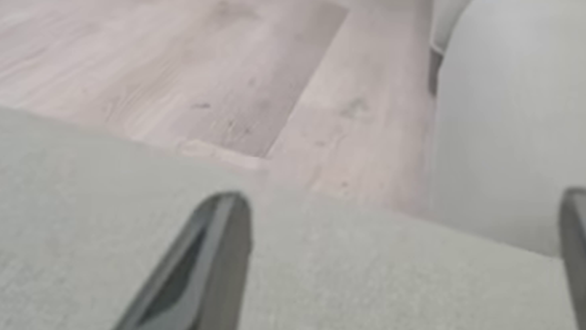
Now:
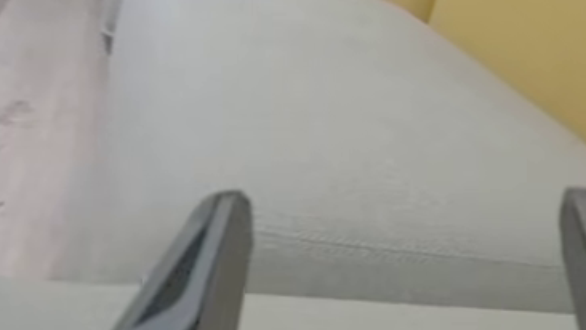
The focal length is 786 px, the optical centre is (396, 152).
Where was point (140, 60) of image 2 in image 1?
[493, 74]
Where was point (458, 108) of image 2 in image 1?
out of view
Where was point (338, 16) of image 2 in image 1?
out of view
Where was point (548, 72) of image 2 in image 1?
out of view
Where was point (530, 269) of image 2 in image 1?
out of view
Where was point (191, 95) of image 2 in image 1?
[548, 109]
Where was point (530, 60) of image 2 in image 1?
out of view
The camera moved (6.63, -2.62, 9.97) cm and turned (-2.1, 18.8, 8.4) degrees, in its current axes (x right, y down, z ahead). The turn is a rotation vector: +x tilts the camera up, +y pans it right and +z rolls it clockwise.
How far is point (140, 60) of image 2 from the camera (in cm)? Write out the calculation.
In image 1: (493, 74)
Lens distortion: small
Without the rotation = (493, 74) rotated by (2.1, -18.8, -8.4) degrees = (218, 49)
Disparity in x = 218 - 140 = 78 px
Pixels from centre = 218 - 396 = -178 px
Depth = (focal length * move right - pixels from centre * move ahead) / disparity = (786 * 6.63 - (-178) * 9.97) / 78 = (5211.18 - (-1774.66)) / 78 = 6985.84 / 78 = 89.6 cm
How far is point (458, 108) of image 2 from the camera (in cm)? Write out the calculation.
In image 1: out of view, so can't triangulate
Estimated depth ~ 85.9 cm
